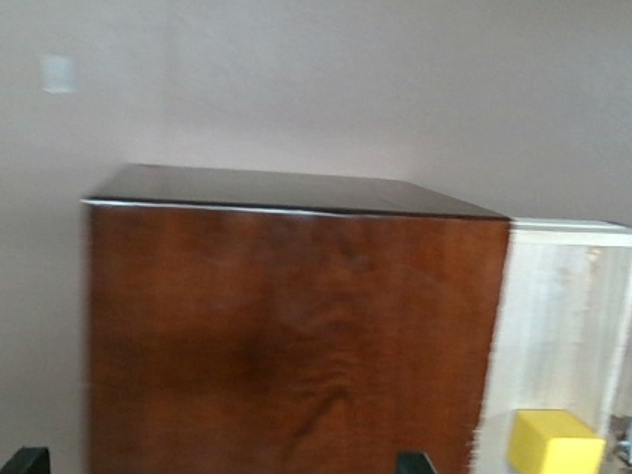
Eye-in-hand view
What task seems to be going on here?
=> The task isn't clear from this photo, as the gripper isn't visibly holding anything.
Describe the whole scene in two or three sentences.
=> A large reddish-brown piece that looks like a cabinet or box stands in front of a plain grey wall, with a whitish panel beside it on the right. A yellow block sits near the bottom right, and dark gripper tips show at the bottom edge. The picture is somewhat blurry.
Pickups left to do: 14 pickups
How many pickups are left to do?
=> There are 14 pickups left to do.
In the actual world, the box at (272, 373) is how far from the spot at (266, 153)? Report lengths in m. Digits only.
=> 0.242
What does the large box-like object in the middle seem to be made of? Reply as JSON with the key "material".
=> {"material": "wood"}
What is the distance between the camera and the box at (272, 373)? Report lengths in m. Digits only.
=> 0.359
